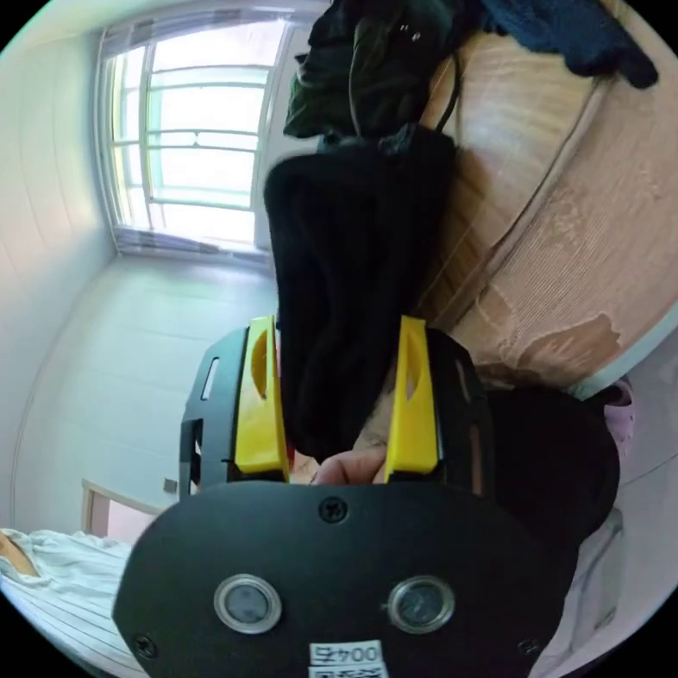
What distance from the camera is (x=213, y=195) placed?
2460mm

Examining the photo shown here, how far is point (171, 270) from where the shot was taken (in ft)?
8.909

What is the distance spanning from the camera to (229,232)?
2.881 m

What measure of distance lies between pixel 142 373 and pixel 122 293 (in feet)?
3.913

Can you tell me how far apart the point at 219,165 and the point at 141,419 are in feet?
9.538

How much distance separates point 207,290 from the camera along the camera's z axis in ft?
9.138

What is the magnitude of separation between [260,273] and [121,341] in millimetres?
2020

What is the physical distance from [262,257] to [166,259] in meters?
1.415

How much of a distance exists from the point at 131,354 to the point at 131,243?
1650 millimetres

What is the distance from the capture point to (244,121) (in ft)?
5.684

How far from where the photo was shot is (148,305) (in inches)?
94.62

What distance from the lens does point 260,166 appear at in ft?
6.990

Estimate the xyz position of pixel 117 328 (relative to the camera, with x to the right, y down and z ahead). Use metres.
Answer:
(-2.613, -0.096, 2.134)

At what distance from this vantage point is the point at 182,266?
2807 millimetres

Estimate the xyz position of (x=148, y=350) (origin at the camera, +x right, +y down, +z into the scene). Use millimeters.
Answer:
(-2106, 151, 2190)

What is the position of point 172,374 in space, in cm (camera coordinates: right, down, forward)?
(-175.7, 39.5, 219.7)

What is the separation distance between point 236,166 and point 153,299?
1899mm

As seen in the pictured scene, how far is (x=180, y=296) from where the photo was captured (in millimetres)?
2615
